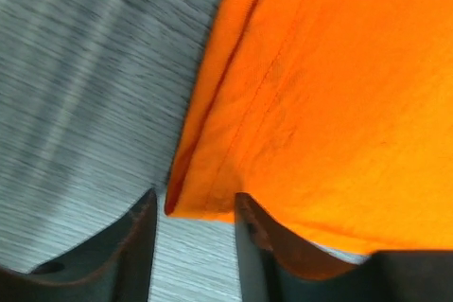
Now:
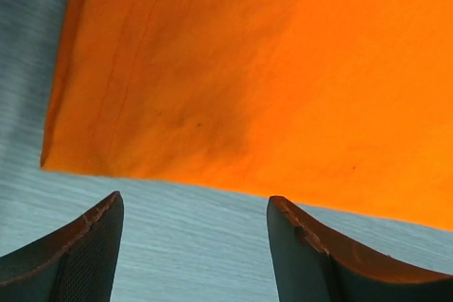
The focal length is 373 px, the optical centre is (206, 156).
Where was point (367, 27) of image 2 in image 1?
out of view
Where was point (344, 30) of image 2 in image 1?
out of view
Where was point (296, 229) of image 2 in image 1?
on the gripper
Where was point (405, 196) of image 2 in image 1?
out of view
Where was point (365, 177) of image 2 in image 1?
out of view
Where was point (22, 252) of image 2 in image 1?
on the gripper
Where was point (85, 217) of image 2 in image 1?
on the gripper
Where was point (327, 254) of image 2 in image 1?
on the gripper
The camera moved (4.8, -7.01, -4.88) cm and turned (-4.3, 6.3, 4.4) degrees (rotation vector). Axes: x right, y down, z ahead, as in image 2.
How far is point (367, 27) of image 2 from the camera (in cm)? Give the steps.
In image 1: out of view, so can't triangulate
Depth ≈ 14.8 cm
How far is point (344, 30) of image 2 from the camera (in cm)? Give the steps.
In image 1: out of view, so can't triangulate
Depth ≈ 14.6 cm
